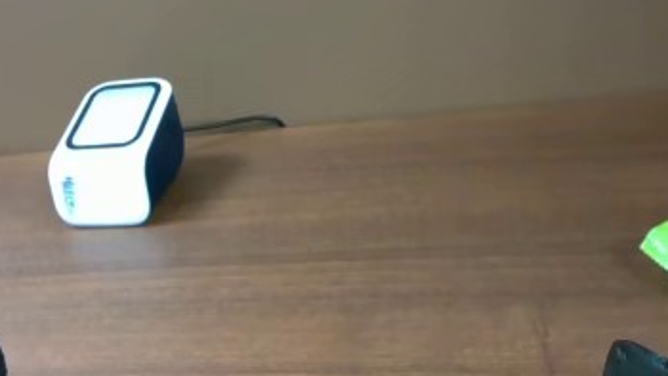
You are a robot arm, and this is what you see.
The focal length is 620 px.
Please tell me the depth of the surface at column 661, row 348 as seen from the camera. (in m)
roughly 0.333 meters
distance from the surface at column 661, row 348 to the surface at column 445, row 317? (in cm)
roughly 11.0 centimeters
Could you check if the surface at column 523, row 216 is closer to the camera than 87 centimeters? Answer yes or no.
yes
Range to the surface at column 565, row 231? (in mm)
roughly 426 millimeters
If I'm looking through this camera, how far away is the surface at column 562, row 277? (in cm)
roughly 38.7 centimeters
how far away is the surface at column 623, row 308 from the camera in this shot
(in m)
roughly 0.359 meters
